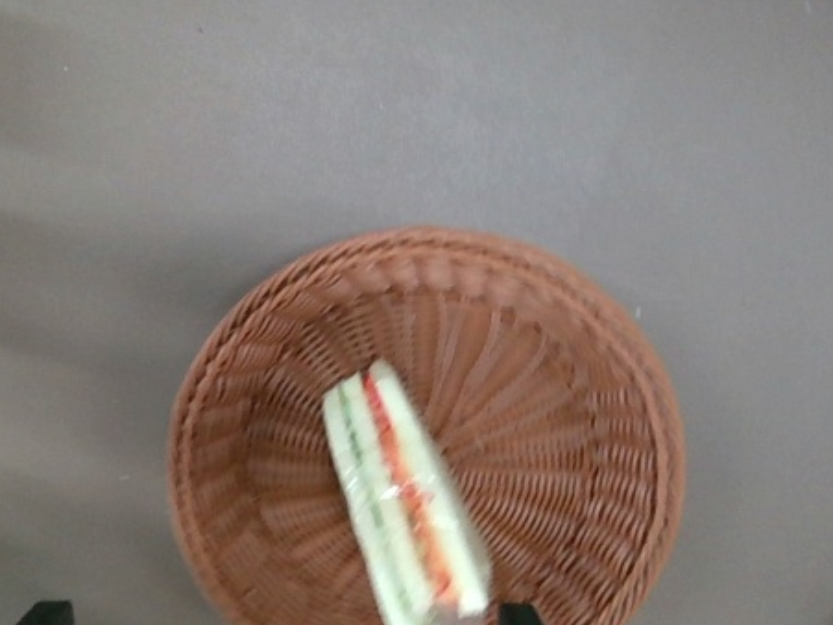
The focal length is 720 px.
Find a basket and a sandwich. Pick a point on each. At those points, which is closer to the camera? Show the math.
Basket: at (248, 485), depth ≈ 45.9 cm
Sandwich: at (403, 507), depth ≈ 37.0 cm
Depths: 37.0 < 45.9
Answer: sandwich
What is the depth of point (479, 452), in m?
0.436
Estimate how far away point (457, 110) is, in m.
0.406
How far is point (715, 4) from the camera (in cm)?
38.5
